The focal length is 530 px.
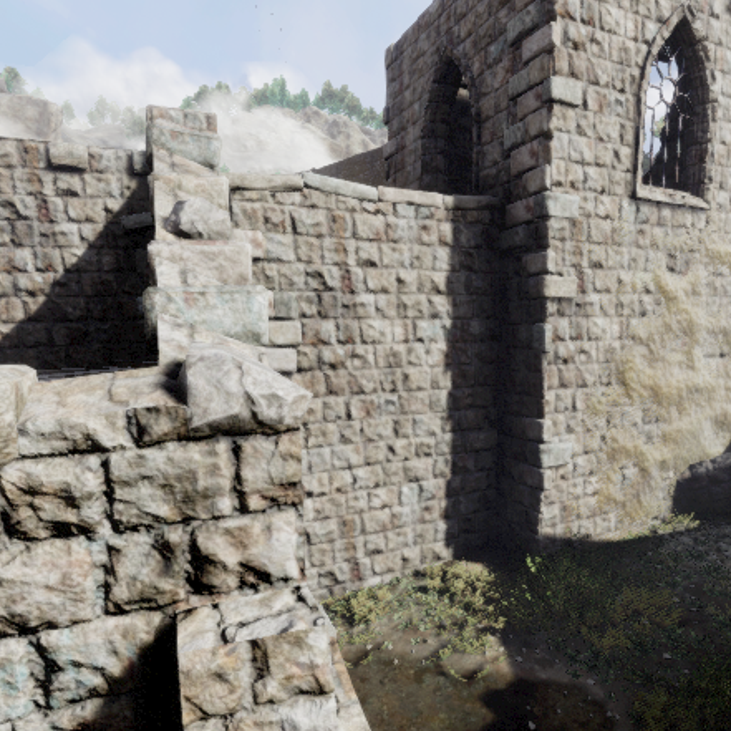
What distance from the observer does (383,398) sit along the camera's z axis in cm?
913

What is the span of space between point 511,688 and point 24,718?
5.96m

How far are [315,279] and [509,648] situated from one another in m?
6.39

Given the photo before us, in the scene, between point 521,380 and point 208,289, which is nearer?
point 208,289

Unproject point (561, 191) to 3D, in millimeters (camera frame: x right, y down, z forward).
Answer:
(3234, -2811, 8847)

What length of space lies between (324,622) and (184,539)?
3.06 feet

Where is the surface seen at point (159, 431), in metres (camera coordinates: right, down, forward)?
(-1.12, 0.38, 2.99)

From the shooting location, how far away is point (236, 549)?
3138 millimetres

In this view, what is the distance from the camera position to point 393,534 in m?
9.31

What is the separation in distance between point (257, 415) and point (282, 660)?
1335 mm

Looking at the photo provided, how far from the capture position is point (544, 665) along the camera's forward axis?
22.9 feet

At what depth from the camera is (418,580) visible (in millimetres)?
9264

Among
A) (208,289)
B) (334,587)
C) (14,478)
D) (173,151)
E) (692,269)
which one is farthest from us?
(692,269)

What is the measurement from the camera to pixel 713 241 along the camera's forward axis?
10.4m

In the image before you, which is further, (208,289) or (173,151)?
(173,151)

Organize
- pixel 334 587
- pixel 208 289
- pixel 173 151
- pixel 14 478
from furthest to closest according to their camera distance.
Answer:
pixel 334 587 → pixel 173 151 → pixel 208 289 → pixel 14 478

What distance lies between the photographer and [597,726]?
19.5 ft

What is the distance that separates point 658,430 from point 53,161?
12.8 meters

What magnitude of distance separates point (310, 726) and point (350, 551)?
21.2 ft

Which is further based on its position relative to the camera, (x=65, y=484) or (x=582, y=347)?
(x=582, y=347)

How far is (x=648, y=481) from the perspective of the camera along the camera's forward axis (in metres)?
10.1

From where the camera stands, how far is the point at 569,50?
8.78 m

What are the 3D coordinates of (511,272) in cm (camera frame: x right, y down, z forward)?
(266, -164, 965)
